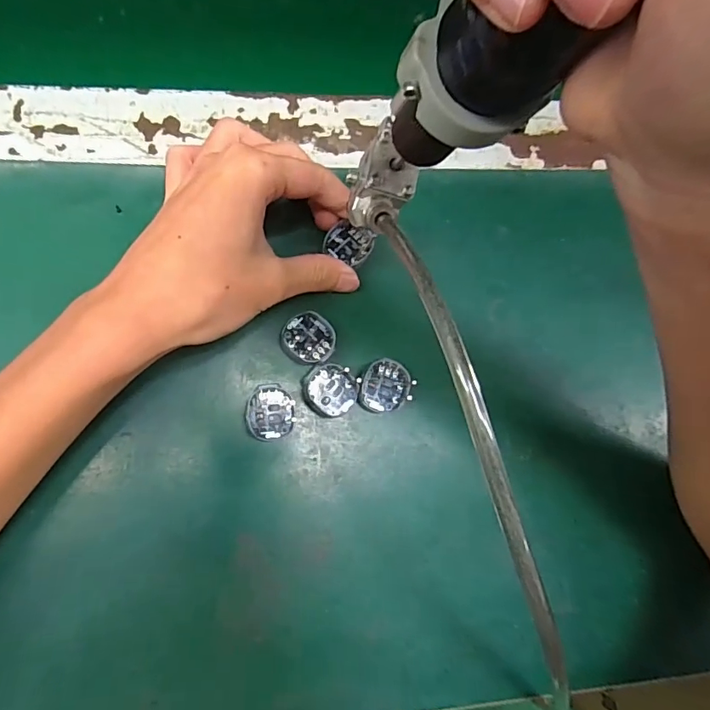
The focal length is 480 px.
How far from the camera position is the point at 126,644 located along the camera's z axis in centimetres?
21.0

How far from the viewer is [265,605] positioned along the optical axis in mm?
231

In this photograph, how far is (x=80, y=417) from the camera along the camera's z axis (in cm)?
17.8

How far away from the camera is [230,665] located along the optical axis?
0.223 m

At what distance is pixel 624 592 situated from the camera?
0.289 m

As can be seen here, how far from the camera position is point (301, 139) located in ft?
0.922

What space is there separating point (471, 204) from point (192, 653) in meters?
0.286

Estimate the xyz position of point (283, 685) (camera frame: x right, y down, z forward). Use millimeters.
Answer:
(-37, 161, 228)

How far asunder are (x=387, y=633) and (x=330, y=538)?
0.055 m

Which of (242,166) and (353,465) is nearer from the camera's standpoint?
(242,166)

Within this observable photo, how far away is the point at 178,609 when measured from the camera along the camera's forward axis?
0.219 meters

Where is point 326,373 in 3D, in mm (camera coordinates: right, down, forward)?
(-17, 10, 253)

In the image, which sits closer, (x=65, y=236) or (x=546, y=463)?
(x=65, y=236)

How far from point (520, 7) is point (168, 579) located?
0.247 m

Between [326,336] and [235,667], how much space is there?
170mm

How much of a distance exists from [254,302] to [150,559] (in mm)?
136

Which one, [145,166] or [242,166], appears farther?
[145,166]

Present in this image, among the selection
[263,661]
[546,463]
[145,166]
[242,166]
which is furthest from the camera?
[546,463]

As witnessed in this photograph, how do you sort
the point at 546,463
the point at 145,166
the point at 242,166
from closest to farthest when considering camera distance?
the point at 242,166, the point at 145,166, the point at 546,463

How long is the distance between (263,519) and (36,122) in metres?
0.249

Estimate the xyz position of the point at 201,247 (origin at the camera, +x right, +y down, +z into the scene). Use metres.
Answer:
(-0.065, -0.045, 0.190)

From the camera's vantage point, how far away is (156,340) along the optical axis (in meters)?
0.183

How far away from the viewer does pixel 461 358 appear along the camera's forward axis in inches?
5.92
